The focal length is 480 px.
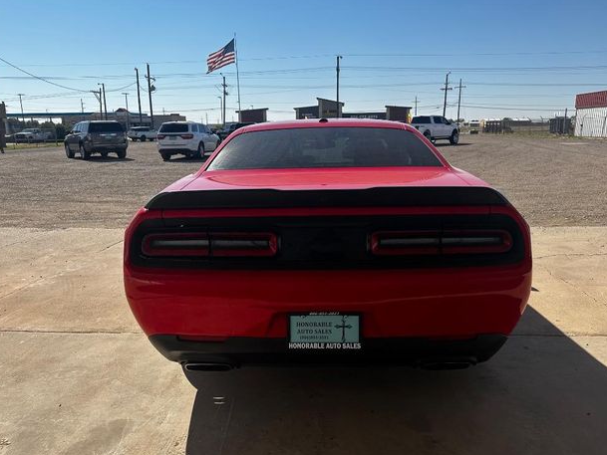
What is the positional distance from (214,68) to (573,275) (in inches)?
1595

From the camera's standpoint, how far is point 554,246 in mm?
5735

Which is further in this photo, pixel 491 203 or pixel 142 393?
pixel 142 393

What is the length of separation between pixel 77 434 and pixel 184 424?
0.54 meters

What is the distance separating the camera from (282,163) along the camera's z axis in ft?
10.1

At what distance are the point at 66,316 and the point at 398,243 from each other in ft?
10.0

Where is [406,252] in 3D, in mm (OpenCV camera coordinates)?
(455, 110, 2102)

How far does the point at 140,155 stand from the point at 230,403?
25152 mm

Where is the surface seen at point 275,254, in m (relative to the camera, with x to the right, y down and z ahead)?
(-0.12, 0.12, 2.10)

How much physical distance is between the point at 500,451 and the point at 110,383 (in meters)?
2.24

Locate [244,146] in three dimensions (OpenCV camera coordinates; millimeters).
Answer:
(-421, -579, 3415)

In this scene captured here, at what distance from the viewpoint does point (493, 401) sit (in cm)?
267

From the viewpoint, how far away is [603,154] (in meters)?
21.5

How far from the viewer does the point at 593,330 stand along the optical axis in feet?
11.5

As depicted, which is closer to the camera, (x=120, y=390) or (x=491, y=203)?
(x=491, y=203)

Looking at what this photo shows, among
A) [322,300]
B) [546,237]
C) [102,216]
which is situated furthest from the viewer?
[102,216]

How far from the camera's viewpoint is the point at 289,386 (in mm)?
2869

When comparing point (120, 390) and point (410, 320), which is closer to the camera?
point (410, 320)

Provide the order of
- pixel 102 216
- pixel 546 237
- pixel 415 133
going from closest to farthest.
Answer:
pixel 415 133, pixel 546 237, pixel 102 216

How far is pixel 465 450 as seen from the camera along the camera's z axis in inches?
89.5

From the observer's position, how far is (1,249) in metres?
6.03

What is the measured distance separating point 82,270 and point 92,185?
8.33 meters

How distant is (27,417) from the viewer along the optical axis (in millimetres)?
2618
